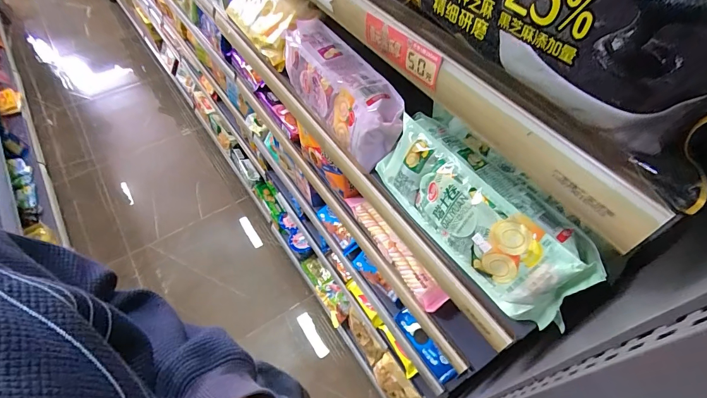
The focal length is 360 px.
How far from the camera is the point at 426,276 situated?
0.570 meters

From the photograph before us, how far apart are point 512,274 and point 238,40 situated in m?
0.674

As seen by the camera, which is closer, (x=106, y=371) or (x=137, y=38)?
(x=106, y=371)

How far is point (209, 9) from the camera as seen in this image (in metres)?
0.820

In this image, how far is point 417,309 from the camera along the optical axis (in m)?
0.591

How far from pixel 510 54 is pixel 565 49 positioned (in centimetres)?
3.5

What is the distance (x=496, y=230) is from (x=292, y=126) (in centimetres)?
52.5

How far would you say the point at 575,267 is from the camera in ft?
1.090

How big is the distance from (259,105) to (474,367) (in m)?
0.718

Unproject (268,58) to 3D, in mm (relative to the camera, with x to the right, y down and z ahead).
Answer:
(-148, -245, 631)

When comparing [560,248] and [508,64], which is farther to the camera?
[560,248]

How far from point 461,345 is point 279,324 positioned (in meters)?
0.923

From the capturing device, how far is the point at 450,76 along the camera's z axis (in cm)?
27.6

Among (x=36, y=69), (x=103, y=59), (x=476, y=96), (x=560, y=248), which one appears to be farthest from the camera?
(x=103, y=59)

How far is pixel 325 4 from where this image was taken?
1.243ft

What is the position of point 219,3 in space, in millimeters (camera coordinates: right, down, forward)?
(-278, -406, 755)

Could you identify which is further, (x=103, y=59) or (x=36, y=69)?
(x=103, y=59)

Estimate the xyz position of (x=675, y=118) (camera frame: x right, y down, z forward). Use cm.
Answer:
(16.7, -4.2, 18.0)

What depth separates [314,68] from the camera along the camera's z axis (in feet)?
1.707

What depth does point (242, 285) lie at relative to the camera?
1.461m

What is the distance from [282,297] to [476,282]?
116.6cm

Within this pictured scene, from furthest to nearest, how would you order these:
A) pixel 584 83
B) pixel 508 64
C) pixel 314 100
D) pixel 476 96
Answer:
pixel 314 100, pixel 476 96, pixel 508 64, pixel 584 83

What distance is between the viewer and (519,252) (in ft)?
1.171
